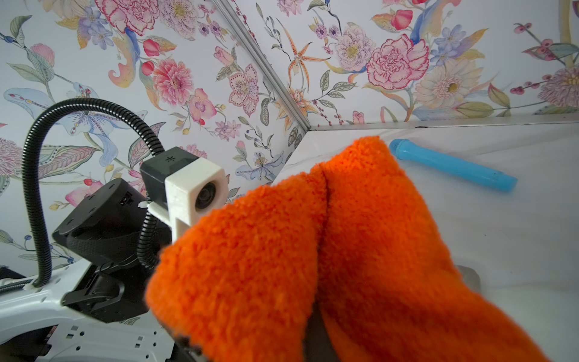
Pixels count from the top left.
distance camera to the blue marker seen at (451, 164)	409 mm
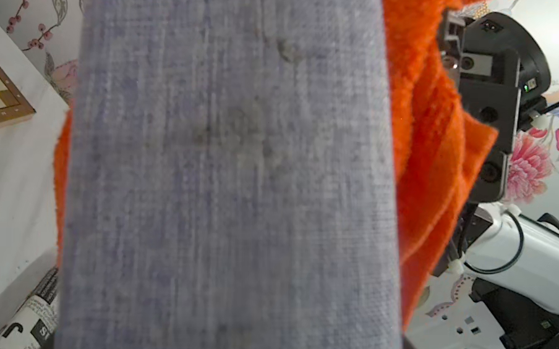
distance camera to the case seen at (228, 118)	69 mm
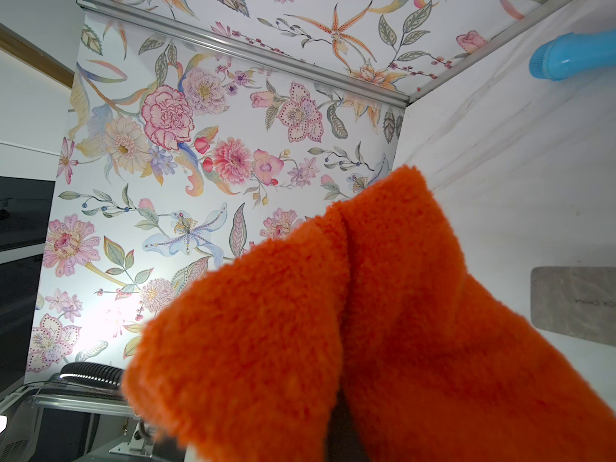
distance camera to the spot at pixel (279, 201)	816 mm
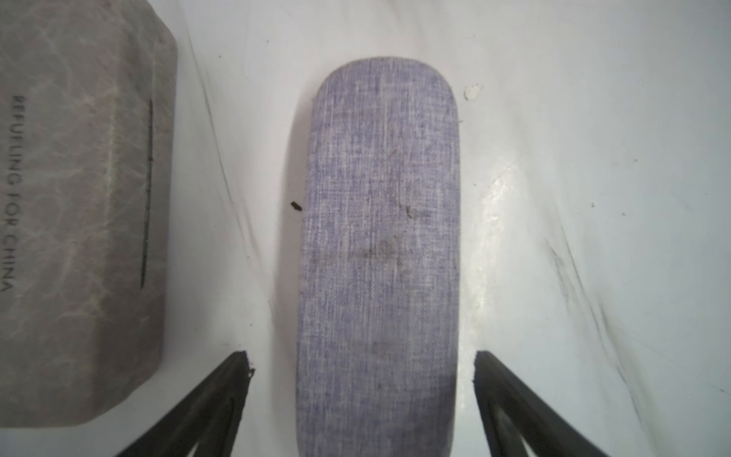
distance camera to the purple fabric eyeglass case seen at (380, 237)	88 mm
